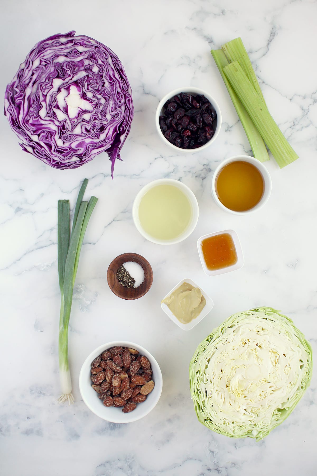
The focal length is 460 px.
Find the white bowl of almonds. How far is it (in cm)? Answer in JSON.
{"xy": [120, 381], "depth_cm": 60.5}
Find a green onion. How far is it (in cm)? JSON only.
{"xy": [69, 275], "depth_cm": 61.6}
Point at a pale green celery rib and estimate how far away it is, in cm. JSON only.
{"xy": [242, 111], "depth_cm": 64.0}
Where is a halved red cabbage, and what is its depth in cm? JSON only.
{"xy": [70, 101], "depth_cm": 54.5}
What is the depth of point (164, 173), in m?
0.651
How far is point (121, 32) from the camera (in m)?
0.640
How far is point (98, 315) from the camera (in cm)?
64.6
